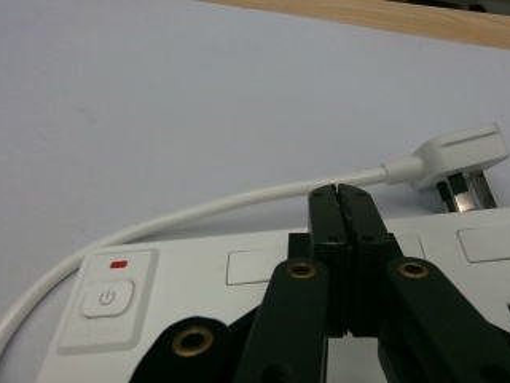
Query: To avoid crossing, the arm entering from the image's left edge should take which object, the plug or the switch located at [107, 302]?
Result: the switch
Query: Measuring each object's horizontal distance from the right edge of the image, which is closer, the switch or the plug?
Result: the plug
